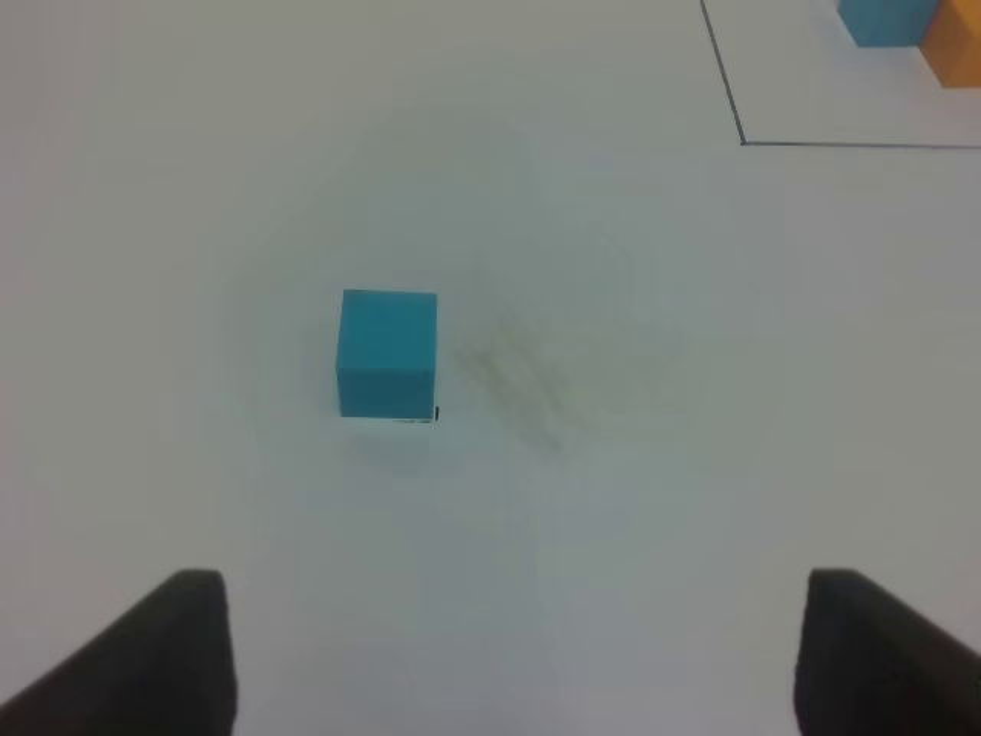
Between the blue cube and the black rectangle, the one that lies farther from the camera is the black rectangle.
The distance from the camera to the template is 56.5 centimeters.
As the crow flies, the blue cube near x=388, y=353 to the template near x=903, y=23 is 39.8 centimeters.
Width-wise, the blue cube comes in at 4.1 centimeters.
